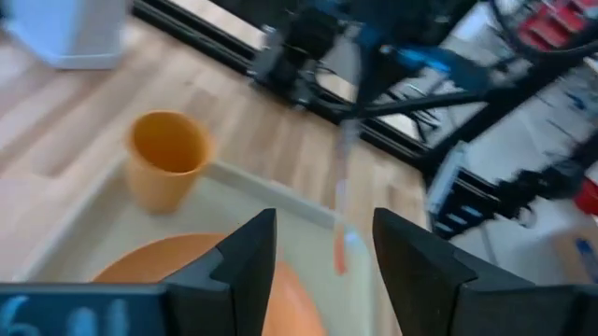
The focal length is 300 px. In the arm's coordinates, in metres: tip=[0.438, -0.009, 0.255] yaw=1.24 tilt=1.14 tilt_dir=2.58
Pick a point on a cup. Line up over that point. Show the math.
Cup: at (169, 139)
Going straight down, the gripper lands: below the image
Error right in the image ≈ -0.082 m
Error up in the image ≈ 0.184 m
Image right, in the arm's axes = (cos(yaw), sin(yaw)) = (cos(1.24), sin(1.24)) = (0.325, 0.946)
Image up, in the arm's axes = (-sin(yaw), cos(yaw)) = (-0.946, 0.325)
Move = error right · image right + error up · image up = -0.082 · (0.325, 0.946) + 0.184 · (-0.946, 0.325) = (-0.201, -0.018) m
New position = tip + move = (0.438, -0.009) + (-0.201, -0.018) = (0.237, -0.027) m
Distance to move = √((-0.201)² + (-0.018)²) = 0.202 m
Already lined up (within 0.02 m)? 0.202 ≥ 0.02, so no
